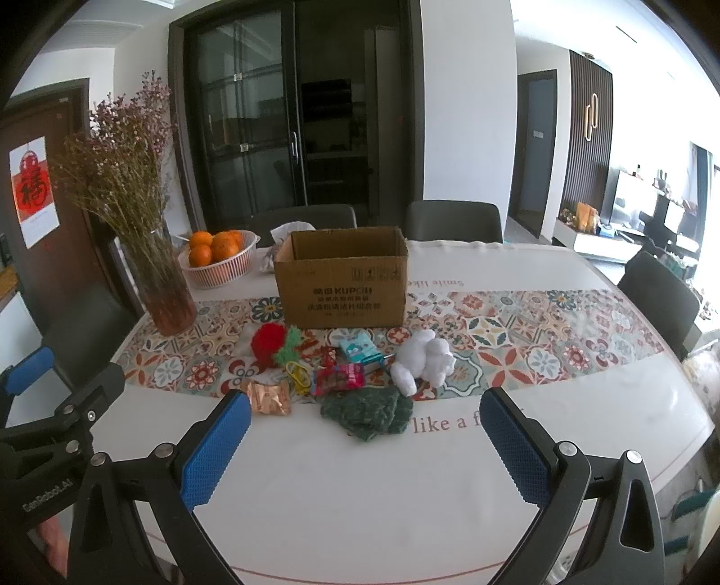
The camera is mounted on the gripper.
**Distance of the worktop seen at (360, 495) from the lens? Don't guess: give 'None' if it isn't shown.**
about 0.292 metres

**Locate a cardboard box with one point. Don't guess: give 'None' if it isn't shown.**
(342, 279)

